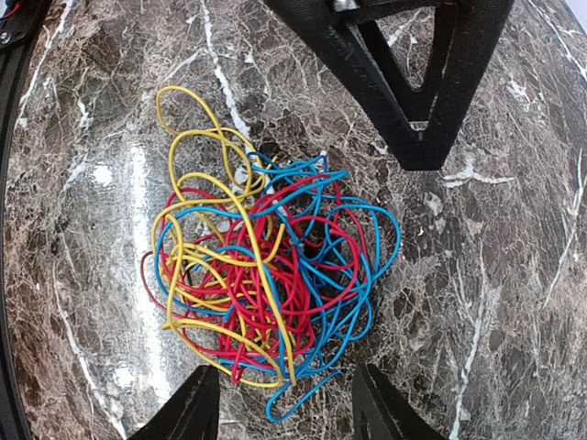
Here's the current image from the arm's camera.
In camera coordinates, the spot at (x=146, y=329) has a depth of 7.0 inches.
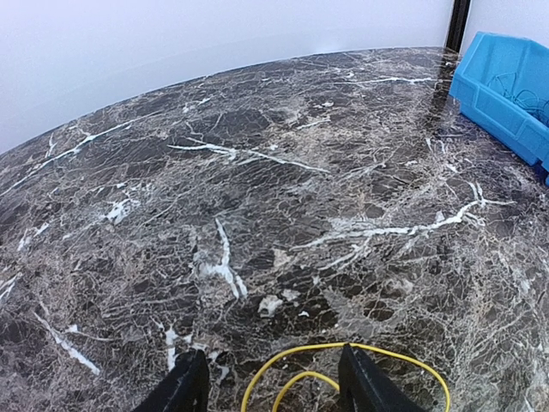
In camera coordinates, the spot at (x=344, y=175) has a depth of 10.0 inches.
